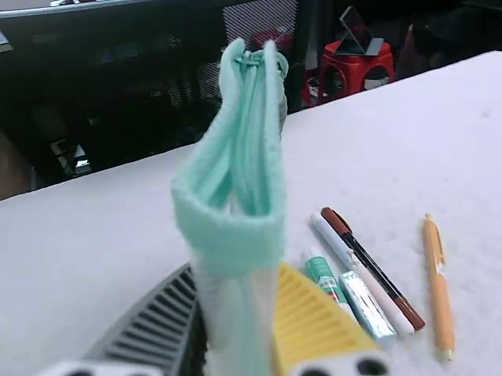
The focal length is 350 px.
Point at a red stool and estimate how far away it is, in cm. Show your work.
Pixel: (354, 66)
Opposite edges: (319, 74), (390, 53)
Size in the image = √((390 − 319)² + (74 − 53)²) = 74 px
Real size ≈ 31.3 cm
Depth = focal length × real size ÷ size in the image = 350 × 31.3 ÷ 74 = 148.0 cm
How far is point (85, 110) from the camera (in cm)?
57.6
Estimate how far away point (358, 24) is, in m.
1.456
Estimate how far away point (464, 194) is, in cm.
36.7
